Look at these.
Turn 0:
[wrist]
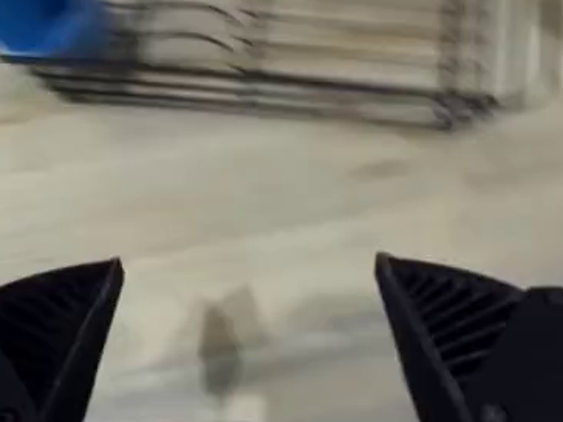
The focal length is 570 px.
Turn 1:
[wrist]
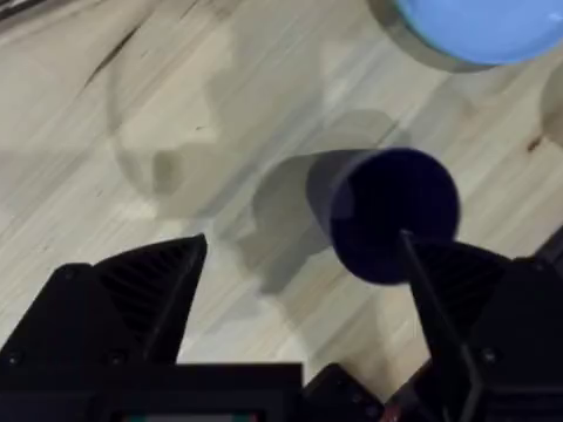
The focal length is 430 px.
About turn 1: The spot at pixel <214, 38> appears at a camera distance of 11.4 in.
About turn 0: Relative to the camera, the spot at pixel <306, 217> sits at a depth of 18.1 in.
